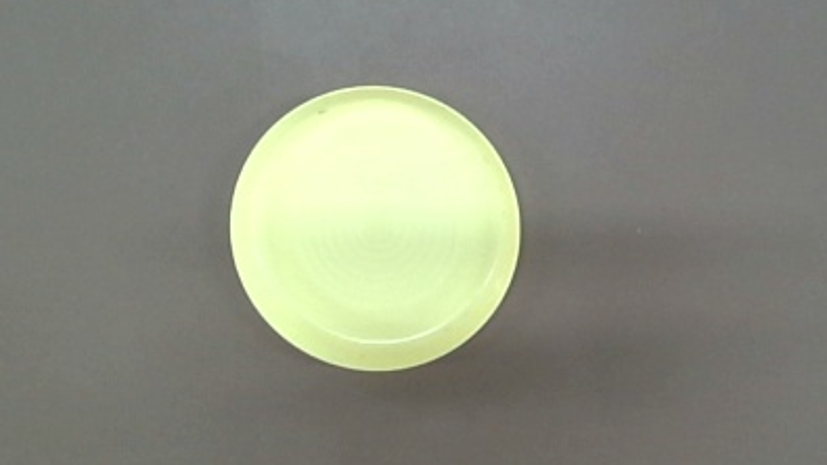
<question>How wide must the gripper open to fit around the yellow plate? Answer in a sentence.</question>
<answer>For the yellow plate, the width is 18.6 centimetres.</answer>
